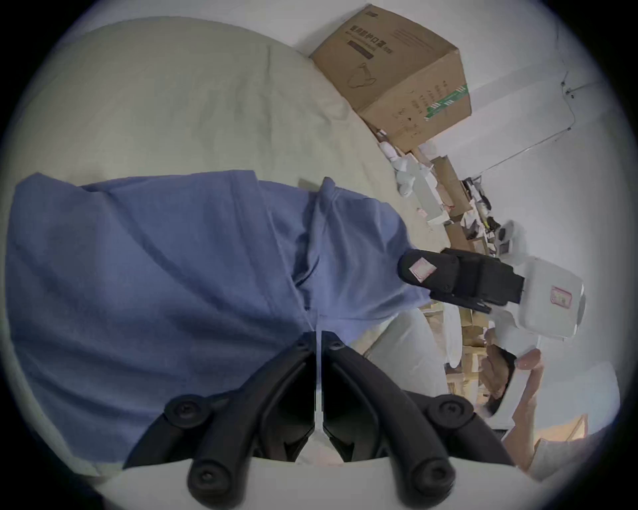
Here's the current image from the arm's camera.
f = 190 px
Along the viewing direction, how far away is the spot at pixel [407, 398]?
around 4.9 centimeters
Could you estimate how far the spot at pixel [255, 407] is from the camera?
around 4.6 centimeters
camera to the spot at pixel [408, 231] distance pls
around 41.2 centimeters
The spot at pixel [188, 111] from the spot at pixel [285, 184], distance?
around 14.0 centimeters
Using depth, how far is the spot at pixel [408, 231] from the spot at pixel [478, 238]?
around 143.7 centimeters
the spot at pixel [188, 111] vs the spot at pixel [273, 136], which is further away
the spot at pixel [273, 136]
